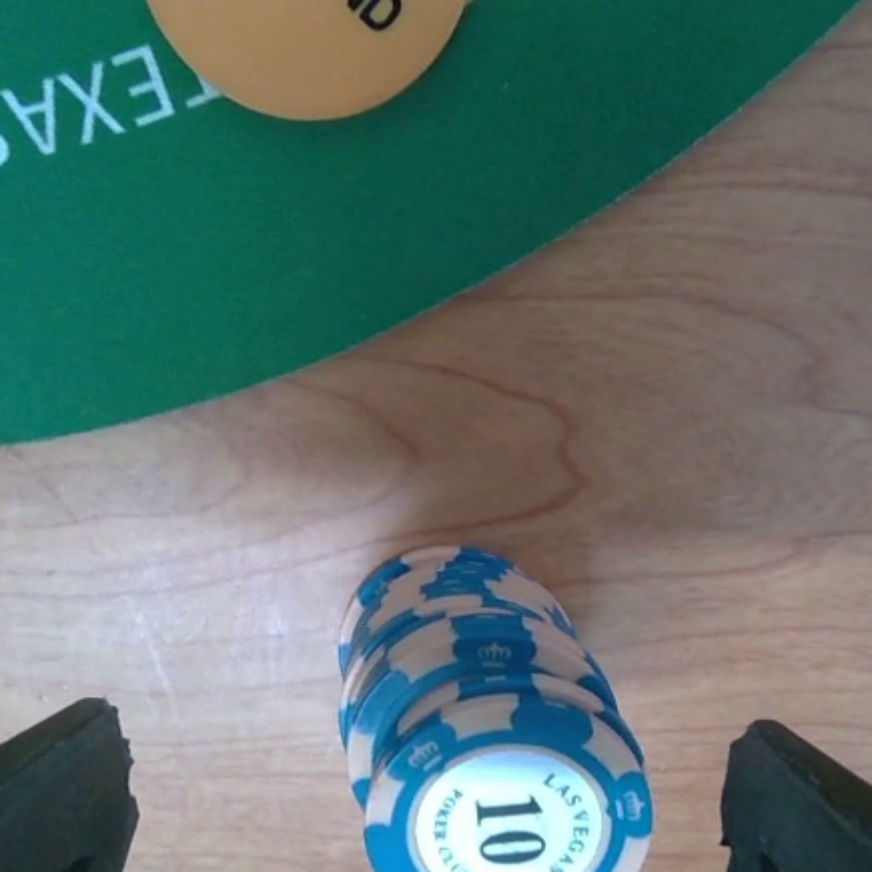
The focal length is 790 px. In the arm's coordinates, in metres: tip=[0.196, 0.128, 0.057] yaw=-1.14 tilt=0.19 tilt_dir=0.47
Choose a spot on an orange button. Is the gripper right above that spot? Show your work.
Orange button: pixel (309, 51)
Going straight down, the gripper lands at: (434, 758)
Gap right in the image: about -0.020 m
Gap up in the image: about 0.088 m
Image right, in the arm's axes = (cos(yaw), sin(yaw)) = (cos(-1.14), sin(-1.14)) = (0.418, -0.909)
Image up, in the arm's axes = (-sin(yaw), cos(yaw)) = (0.909, 0.418)
Move = gap right * image right + gap up * image up = -0.020 * (0.418, -0.909) + 0.088 * (0.909, 0.418) = (0.072, 0.055) m
Goal = tip + move = (0.196, 0.128) + (0.072, 0.055) = (0.268, 0.183) m
Length of the move = sqrt(0.072^2 + 0.055^2) = 0.091 m
Lined up (within 0.02 m)? 0.091 >= 0.02, so no
